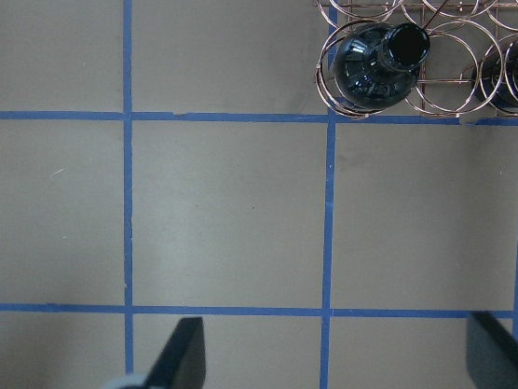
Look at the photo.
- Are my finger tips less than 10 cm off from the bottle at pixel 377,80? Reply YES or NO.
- NO.
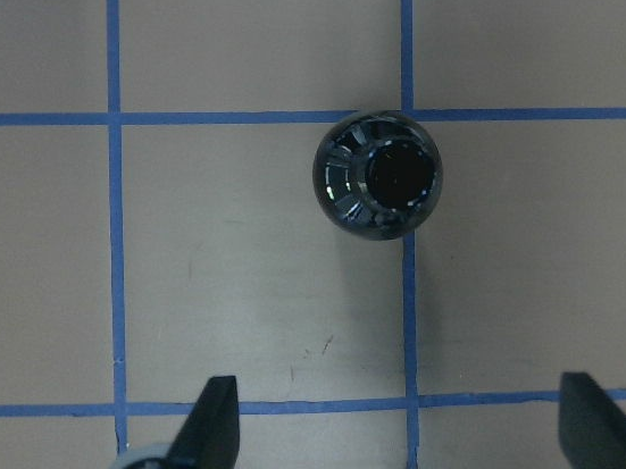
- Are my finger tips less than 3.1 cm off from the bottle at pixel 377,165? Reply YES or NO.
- NO.
